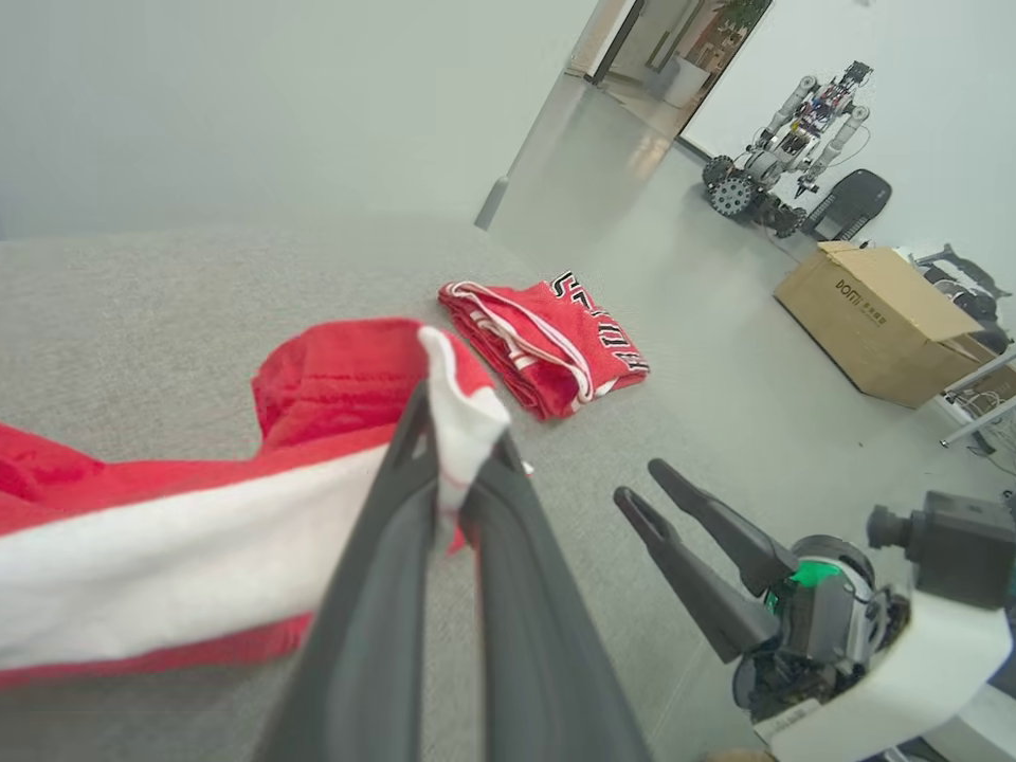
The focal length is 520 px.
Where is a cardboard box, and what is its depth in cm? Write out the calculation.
Position in the image: (880, 318)
Endpoints: (814, 251), (948, 386)
Apparent size = sqrt((948 - 814)**2 + (386 - 251)**2) = 190 px
True size ~ 68.4 cm
Distance = focal length * true size / apparent size = 520 * 68.4 / 190 = 187.2 cm
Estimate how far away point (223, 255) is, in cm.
40.8
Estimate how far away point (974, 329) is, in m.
1.72
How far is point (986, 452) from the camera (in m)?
1.93
